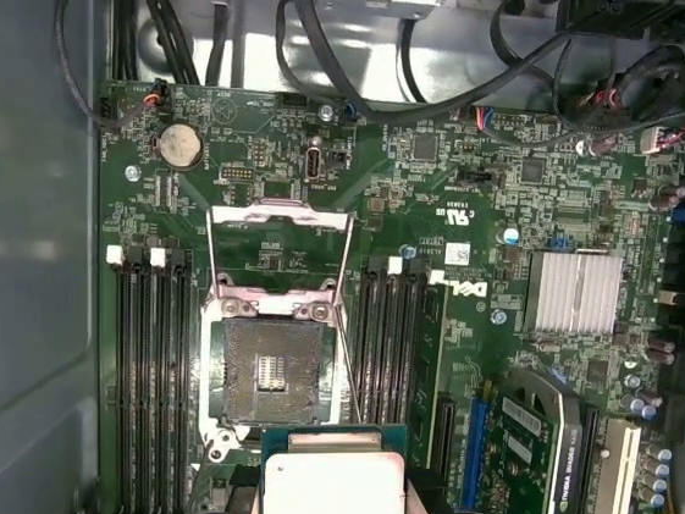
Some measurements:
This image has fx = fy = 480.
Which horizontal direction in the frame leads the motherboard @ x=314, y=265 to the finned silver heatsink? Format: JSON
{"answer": "right"}

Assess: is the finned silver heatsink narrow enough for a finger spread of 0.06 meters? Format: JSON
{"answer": true}

